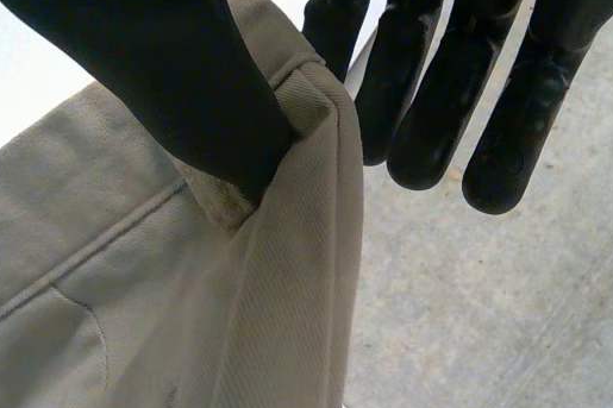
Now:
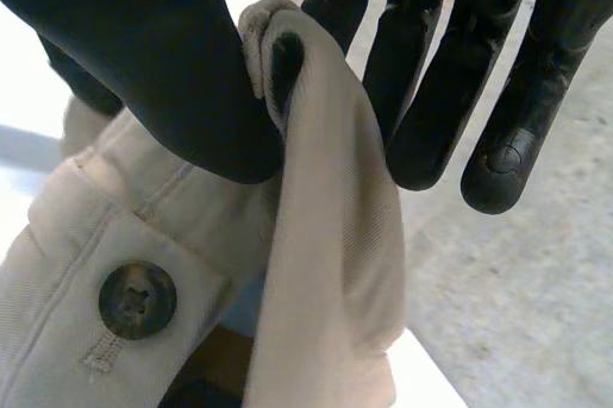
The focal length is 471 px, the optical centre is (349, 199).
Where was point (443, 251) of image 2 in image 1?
out of view
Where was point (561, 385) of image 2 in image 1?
out of view
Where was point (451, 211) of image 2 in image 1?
out of view
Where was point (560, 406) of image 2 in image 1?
out of view
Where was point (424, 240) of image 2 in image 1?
out of view
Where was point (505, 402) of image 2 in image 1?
out of view
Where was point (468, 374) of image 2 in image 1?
out of view
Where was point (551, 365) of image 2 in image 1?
out of view
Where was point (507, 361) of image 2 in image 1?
out of view
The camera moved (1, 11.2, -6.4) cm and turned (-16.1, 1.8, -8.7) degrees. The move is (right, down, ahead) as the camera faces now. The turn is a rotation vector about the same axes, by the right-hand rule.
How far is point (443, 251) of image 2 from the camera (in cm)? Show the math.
Same point in image 1: out of view, so can't triangulate
Estimated depth ≈ 75.3 cm
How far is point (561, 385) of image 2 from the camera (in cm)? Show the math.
Same point in image 1: out of view, so can't triangulate
Estimated depth ≈ 65.3 cm
